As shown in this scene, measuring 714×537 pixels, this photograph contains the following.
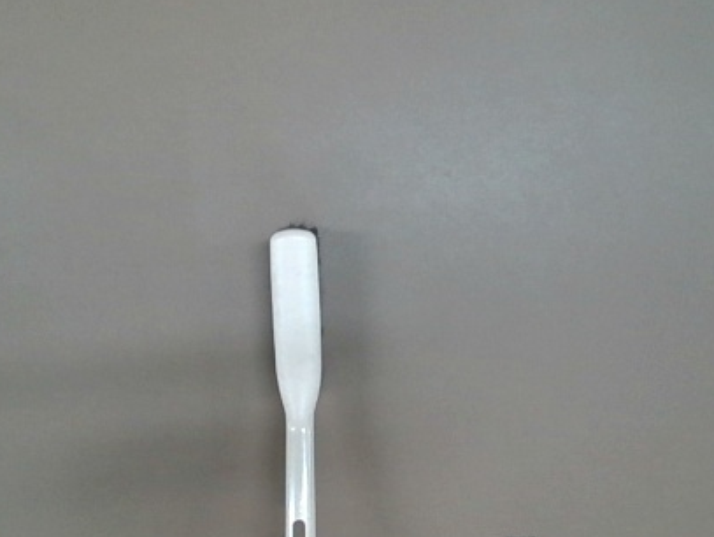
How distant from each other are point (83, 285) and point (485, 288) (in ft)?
1.18

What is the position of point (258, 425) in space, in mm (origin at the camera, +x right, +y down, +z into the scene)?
(-89, 143, 610)

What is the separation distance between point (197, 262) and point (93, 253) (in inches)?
3.68

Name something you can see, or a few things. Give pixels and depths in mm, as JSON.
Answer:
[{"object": "brush", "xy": [293, 357], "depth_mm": 566}]

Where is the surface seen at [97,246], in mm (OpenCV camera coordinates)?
(-232, -19, 605)

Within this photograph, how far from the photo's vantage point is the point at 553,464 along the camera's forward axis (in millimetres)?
604

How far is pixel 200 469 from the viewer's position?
0.61 m

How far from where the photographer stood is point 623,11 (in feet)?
1.91

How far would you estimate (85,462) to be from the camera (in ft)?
2.01

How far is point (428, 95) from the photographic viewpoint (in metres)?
0.59

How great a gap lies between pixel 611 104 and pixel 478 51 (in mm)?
122

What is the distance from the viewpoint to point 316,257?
1.878ft

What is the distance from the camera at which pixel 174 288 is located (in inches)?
23.89

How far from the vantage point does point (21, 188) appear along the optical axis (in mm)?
603

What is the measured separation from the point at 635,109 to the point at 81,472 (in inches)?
23.26
